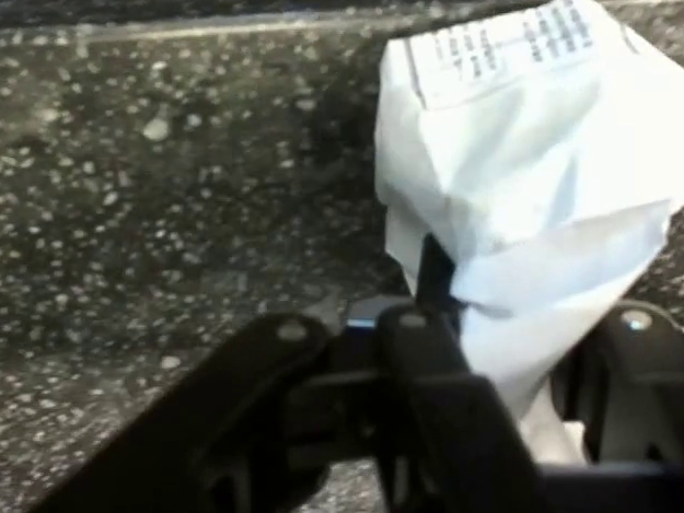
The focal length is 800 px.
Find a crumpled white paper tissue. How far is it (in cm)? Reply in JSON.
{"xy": [555, 147], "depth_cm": 12.2}
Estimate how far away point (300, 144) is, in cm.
16.6
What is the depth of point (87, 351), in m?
0.202
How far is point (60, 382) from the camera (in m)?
0.209
